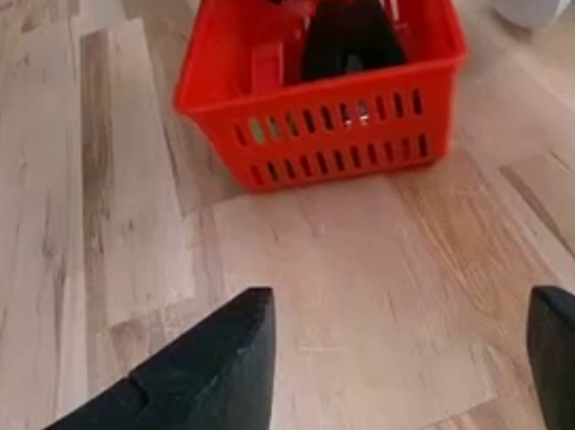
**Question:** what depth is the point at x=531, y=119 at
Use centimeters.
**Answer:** 30.4 centimeters

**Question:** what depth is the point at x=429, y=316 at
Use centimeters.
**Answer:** 24.0 centimeters

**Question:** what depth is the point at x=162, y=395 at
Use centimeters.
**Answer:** 7.2 centimeters

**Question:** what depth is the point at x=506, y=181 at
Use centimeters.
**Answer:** 27.9 centimeters

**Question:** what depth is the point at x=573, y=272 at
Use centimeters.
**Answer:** 23.7 centimeters

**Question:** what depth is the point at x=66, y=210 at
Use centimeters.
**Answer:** 33.8 centimeters

